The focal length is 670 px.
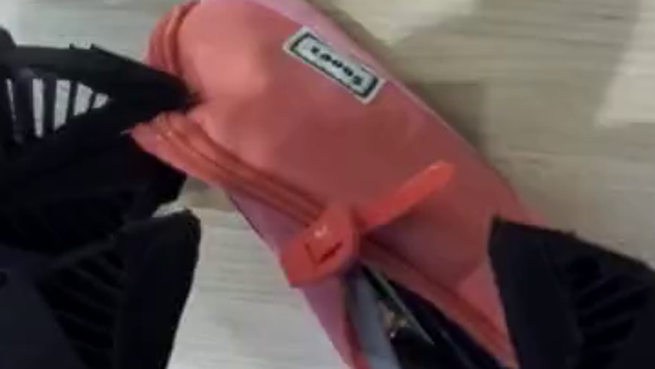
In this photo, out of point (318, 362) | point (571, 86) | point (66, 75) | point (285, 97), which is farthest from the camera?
point (318, 362)

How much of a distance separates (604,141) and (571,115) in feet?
0.056

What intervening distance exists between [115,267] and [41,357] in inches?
1.46

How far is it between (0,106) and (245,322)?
181mm

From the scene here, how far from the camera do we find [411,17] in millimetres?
274

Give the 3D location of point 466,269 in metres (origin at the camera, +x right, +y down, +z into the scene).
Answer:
(0.045, 0.028, 0.217)

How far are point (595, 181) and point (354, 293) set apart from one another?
12.5 cm

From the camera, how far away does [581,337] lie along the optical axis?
13.3 cm

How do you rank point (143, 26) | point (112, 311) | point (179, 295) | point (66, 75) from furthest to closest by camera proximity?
point (143, 26) > point (66, 75) > point (179, 295) > point (112, 311)

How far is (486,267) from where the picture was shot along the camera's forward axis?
21.8 centimetres

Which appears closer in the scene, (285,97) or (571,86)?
(285,97)

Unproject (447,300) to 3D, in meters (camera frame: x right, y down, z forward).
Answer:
(0.039, 0.037, 0.214)

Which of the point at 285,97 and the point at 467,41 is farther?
the point at 467,41

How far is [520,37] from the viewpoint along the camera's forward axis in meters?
0.266

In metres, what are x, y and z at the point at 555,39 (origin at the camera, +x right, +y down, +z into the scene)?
(0.091, -0.058, 0.262)

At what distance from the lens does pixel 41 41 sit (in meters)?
0.323

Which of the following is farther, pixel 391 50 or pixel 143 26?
pixel 143 26

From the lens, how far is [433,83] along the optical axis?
0.280m

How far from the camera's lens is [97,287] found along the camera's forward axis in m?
0.147

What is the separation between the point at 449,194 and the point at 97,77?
4.67 inches

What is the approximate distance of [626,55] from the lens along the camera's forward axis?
0.257m

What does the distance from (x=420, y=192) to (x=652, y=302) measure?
0.257 feet

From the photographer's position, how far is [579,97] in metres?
0.267
